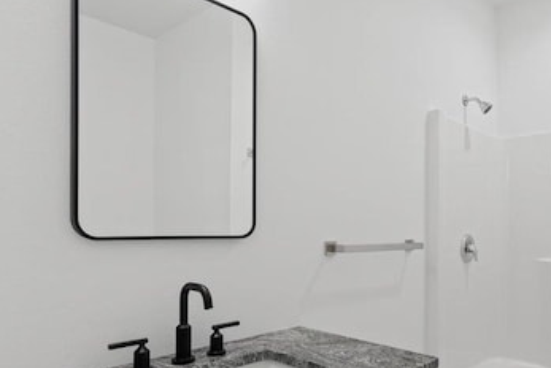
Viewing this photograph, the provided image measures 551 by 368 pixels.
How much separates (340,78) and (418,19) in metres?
0.69

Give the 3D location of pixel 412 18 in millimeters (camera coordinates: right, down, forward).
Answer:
(647, -768, 1992)

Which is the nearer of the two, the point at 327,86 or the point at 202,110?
the point at 202,110

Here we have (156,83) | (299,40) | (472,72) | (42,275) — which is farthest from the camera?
(472,72)

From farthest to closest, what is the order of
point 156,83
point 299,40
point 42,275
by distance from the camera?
point 299,40
point 156,83
point 42,275

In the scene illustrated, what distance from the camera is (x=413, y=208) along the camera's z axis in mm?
1909

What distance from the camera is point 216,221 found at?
125 centimetres

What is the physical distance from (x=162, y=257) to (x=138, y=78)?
1.46ft

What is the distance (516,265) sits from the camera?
7.50ft

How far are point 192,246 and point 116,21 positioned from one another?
567 mm

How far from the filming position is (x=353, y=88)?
1686mm

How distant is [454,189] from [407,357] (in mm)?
1235

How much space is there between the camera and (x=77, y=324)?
104 centimetres

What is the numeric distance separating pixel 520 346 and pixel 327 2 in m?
2.06

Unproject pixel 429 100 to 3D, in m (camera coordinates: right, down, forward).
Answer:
(0.76, -0.41, 2.05)

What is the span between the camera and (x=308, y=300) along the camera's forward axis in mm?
1464

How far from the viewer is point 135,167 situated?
45.1 inches

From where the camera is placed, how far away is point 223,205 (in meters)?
1.27

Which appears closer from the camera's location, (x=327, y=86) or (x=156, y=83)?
(x=156, y=83)

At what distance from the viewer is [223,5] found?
132 centimetres

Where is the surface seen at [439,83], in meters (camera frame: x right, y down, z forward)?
(0.84, -0.51, 2.11)

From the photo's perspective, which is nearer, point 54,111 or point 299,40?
point 54,111

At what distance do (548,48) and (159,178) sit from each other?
7.84ft
